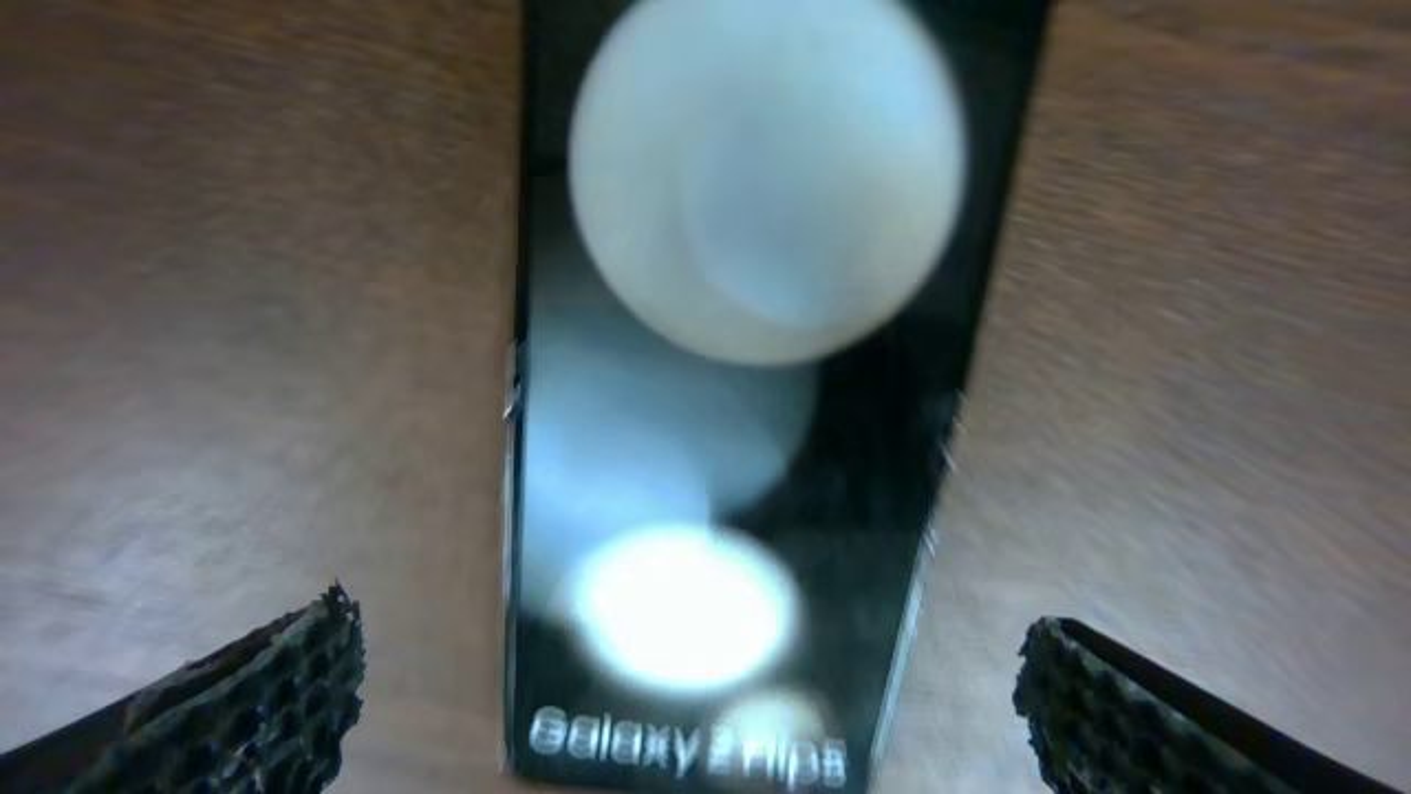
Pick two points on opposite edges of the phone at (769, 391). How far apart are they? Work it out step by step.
Real size ≈ 7.5 cm
Edge pixels: (513, 381), (960, 400)
Size in pixels = √((960 - 513)² + (400 - 381)²) = 447 px
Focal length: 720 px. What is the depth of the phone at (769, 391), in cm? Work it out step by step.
Depth = focal length × real size / size in pixels = 720 × 7.5 / 447 = 12.1 cm
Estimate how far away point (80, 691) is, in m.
0.146
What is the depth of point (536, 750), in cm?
14.1
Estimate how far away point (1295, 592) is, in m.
0.130
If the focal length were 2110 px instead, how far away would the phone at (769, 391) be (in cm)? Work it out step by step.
Depth = focal length × real size / size in pixels = 2110 × 7.5 / 447 = 35.4 cm
